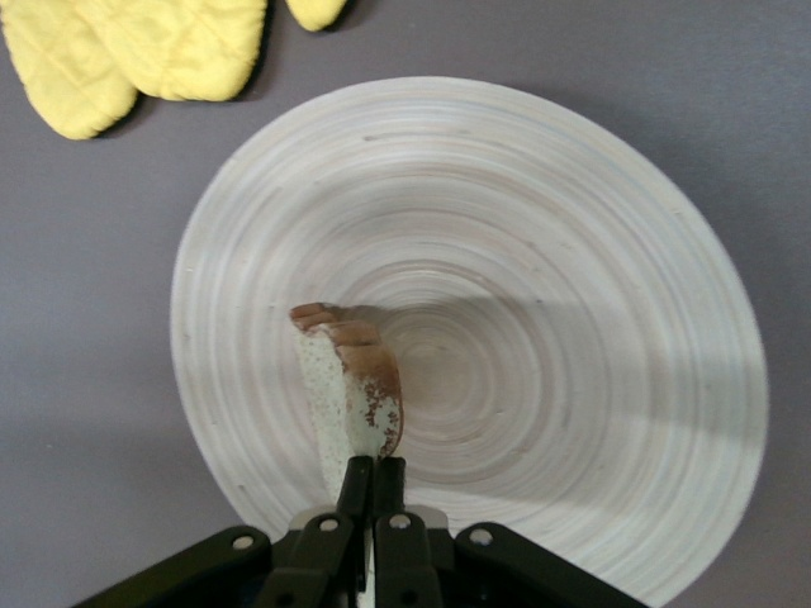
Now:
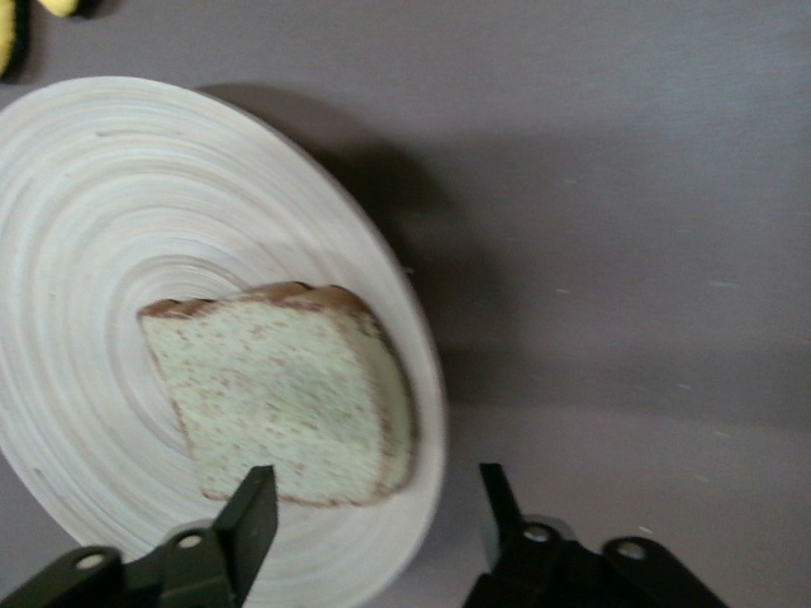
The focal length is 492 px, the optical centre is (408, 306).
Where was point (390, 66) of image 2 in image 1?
[680, 57]
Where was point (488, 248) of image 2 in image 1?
[777, 240]
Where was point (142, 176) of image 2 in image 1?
[400, 180]
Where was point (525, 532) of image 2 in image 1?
on the gripper
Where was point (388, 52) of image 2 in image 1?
[678, 43]
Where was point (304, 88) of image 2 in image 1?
[574, 85]
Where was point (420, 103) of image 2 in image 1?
[710, 93]
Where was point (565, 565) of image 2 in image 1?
on the gripper
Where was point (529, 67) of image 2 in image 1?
out of view
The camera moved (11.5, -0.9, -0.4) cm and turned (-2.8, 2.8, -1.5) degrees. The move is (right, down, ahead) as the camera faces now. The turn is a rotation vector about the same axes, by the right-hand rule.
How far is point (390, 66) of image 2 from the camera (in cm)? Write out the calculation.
Same point in image 1: (680, 57)
Lens distortion: small
Without the rotation = (680, 57) rotated by (2.8, -2.8, 1.5) degrees = (663, 40)
Shift in x = 663 − 390 = 273 px
Pixels from centre = 663 − 408 = 255 px
Depth = (focal length × move right − pixels from centre × move ahead) / shift = (492 × 11.5 − 255 × (-0.4)) / 273 = (5658 − (-102)) / 273 = 5760 / 273 = 21.1 cm
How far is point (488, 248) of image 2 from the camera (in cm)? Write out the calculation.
Same point in image 1: (777, 240)
Lens distortion: small
Without the rotation = (777, 240) rotated by (2.8, -2.8, 1.5) degrees = (745, 227)
Shift in x = 745 − 488 = 257 px
Pixels from centre = 745 − 408 = 337 px
Depth = (focal length × move right − pixels from centre × move ahead) / shift = (492 × 11.5 − 337 × (-0.4)) / 257 = (5658 − (-134.8)) / 257 = 5792.8 / 257 = 22.5 cm
